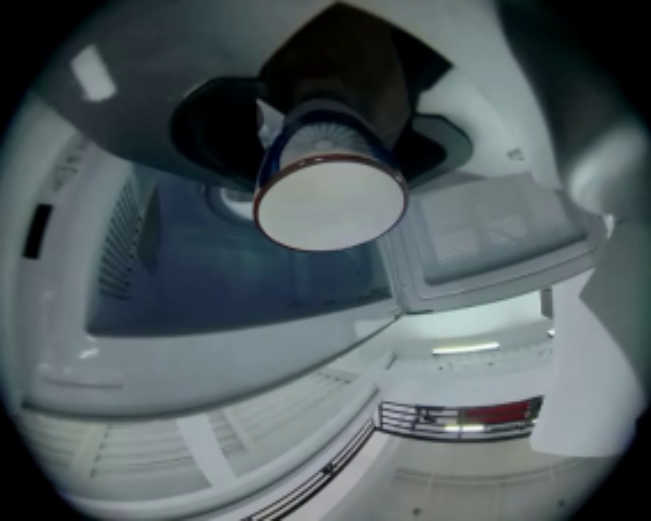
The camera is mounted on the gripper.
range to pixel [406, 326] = 9.9 ft.
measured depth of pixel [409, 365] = 8.3 ft.
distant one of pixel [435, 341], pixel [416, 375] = Pixel [435, 341].
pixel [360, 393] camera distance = 5.6 ft.
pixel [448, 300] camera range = 0.5 ft.
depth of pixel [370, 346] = 11.6 ft.
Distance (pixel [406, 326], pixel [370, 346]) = 3.5 ft.
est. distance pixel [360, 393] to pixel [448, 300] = 7.7 ft.
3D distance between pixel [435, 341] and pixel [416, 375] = 3.6 ft.
